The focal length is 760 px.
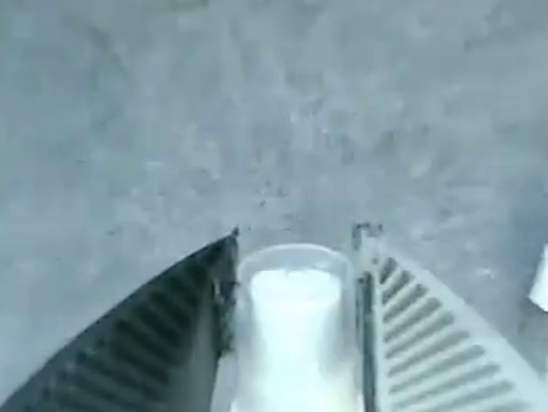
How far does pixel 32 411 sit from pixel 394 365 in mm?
46

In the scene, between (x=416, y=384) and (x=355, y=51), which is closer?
(x=416, y=384)

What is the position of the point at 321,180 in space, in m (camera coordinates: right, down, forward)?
(0.014, -0.007, 0.224)

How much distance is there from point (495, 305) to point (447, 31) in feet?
0.264

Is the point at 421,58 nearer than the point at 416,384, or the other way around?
the point at 416,384

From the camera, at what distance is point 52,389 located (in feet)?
0.319

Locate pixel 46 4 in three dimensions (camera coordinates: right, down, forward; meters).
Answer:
(-0.068, -0.060, 0.224)

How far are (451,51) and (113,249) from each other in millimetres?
118

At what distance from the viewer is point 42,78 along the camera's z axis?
0.752ft

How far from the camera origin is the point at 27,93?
0.758 ft

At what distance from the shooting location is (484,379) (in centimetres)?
9.8

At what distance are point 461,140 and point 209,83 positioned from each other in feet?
0.245

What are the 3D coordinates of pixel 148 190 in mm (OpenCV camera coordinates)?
(-38, -5, 233)

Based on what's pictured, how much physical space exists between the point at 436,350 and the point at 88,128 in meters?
0.154

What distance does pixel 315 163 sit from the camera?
0.223 m

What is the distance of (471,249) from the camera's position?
222 mm

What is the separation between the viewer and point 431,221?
221 millimetres

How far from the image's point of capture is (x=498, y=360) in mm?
101

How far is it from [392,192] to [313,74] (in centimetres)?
4.1

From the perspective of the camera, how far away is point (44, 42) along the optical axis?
0.743 feet
